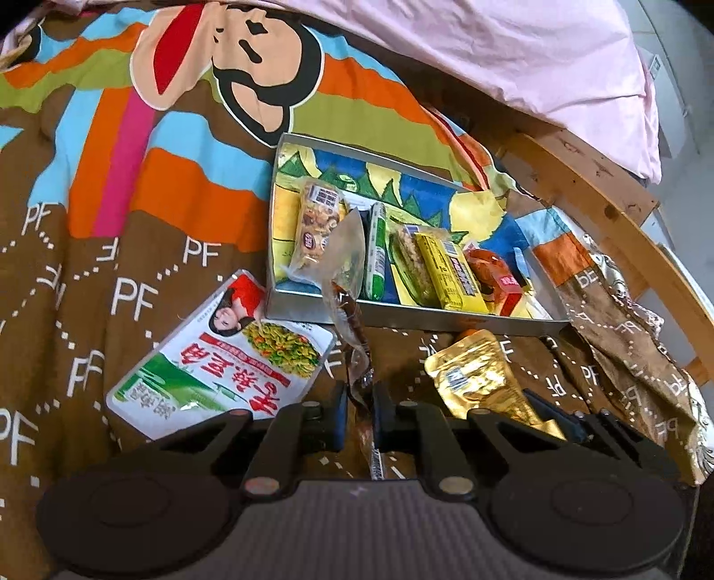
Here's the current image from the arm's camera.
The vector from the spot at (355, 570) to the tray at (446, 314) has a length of 24.7 centimeters.
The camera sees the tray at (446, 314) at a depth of 27.1 centimeters.
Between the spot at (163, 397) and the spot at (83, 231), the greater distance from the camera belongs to the spot at (83, 231).
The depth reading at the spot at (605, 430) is 16.0 centimeters.
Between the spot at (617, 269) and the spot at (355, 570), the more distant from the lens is the spot at (617, 269).
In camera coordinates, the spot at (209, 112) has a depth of 27.9 centimeters.
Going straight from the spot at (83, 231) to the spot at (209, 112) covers 18.2 centimeters.
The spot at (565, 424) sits 17.3 centimeters from the camera.
